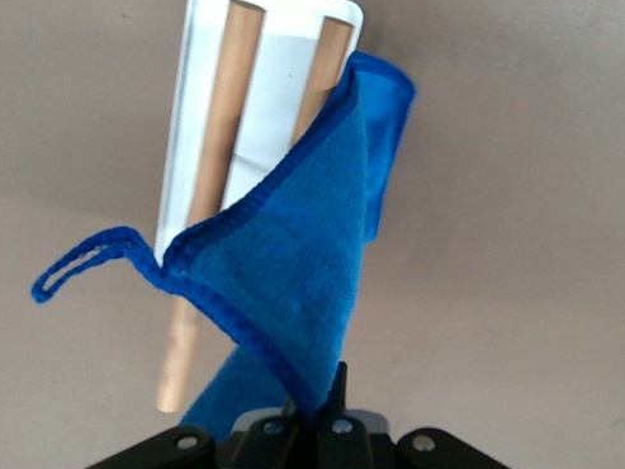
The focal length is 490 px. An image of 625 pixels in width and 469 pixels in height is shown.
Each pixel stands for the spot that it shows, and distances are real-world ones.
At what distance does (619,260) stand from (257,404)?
1.375 feet

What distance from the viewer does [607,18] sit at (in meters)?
0.33

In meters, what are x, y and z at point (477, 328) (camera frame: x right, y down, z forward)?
(0.162, 0.093, 0.474)

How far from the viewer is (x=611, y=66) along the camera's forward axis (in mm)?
348

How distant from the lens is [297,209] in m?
0.17

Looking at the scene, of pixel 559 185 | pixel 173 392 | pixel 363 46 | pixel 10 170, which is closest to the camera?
pixel 173 392

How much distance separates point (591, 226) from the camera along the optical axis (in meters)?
0.42

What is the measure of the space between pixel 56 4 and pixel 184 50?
3.02 inches

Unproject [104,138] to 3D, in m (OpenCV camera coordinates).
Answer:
(-0.143, -0.066, 0.348)

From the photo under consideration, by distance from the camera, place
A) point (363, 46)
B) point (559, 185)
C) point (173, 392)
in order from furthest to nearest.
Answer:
point (559, 185) → point (363, 46) → point (173, 392)

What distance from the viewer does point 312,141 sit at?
7.56 inches

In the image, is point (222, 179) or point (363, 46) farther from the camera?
point (363, 46)

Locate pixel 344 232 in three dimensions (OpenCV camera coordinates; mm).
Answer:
(12, -1, 174)

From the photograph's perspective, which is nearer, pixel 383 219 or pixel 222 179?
pixel 222 179

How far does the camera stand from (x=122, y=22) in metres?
0.31

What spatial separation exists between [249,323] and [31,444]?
18.82 inches

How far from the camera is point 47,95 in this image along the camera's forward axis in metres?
0.33

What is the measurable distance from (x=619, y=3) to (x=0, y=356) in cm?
56.2

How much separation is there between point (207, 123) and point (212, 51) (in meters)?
0.12

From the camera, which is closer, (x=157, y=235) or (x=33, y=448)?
(x=157, y=235)

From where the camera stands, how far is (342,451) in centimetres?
11.1

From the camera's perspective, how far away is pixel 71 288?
1.344 feet

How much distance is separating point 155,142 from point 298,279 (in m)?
0.24
